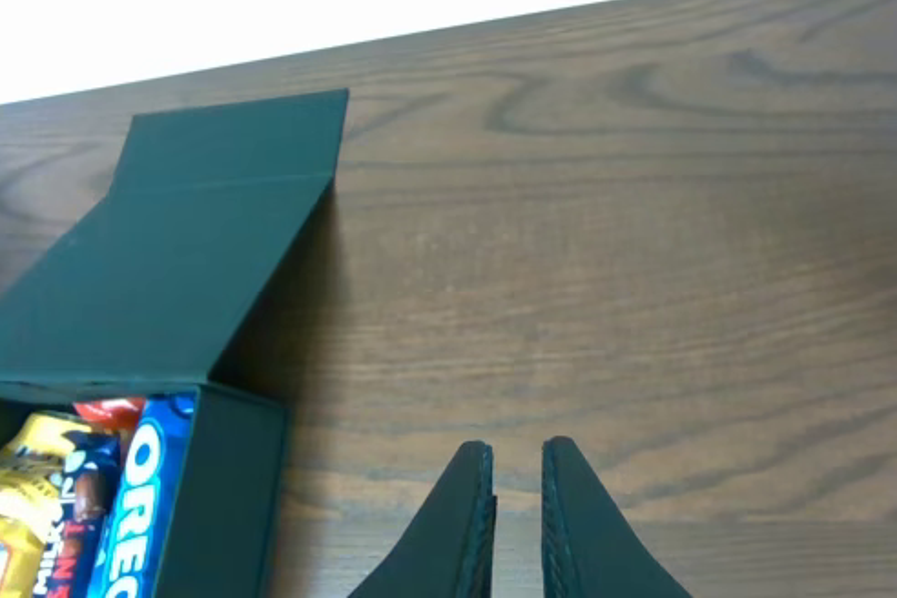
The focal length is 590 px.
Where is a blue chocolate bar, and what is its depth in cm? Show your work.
Location: (132, 542)
Endpoints: (119, 491), (173, 503)
Apparent size = √((173 − 119)² + (503 − 491)²) = 55 px
Physical size ≈ 2.8 cm
Depth = focal length × physical size / apparent size = 590 × 2.8 / 55 = 30.0 cm
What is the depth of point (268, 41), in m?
0.49
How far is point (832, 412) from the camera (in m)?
0.30
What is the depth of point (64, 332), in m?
0.34
